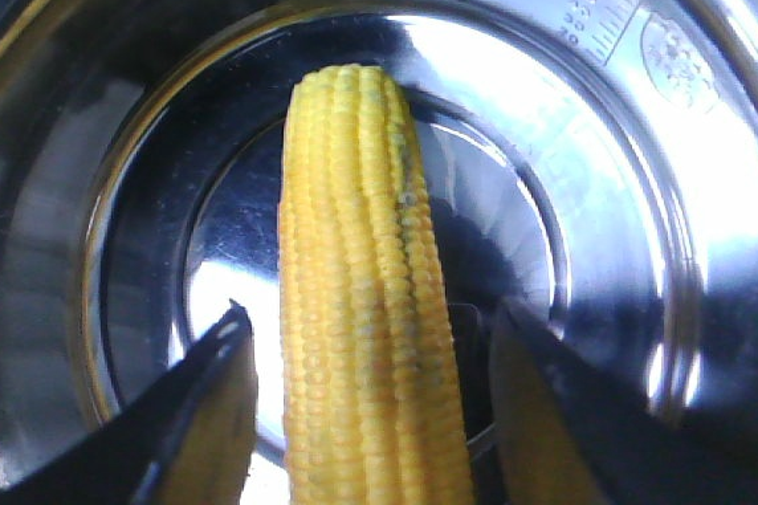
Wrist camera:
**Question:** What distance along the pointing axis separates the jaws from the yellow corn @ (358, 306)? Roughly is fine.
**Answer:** 4 centimetres

